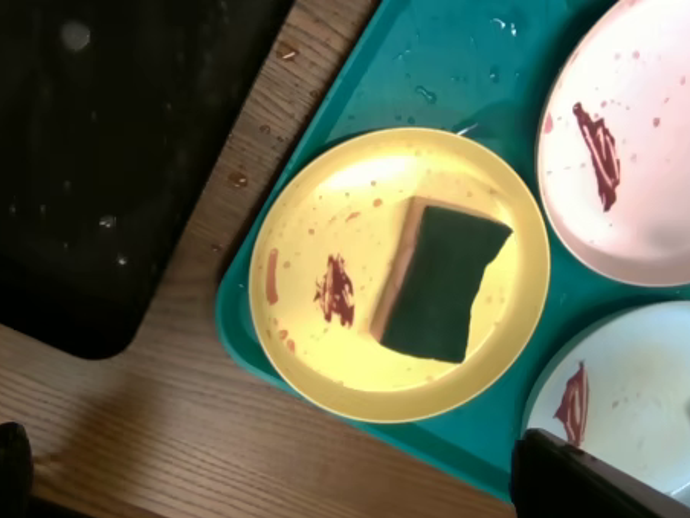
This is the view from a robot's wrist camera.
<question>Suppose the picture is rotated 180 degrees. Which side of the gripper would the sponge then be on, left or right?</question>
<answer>left</answer>
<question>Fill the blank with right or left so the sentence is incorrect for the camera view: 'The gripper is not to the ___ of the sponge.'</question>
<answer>left</answer>
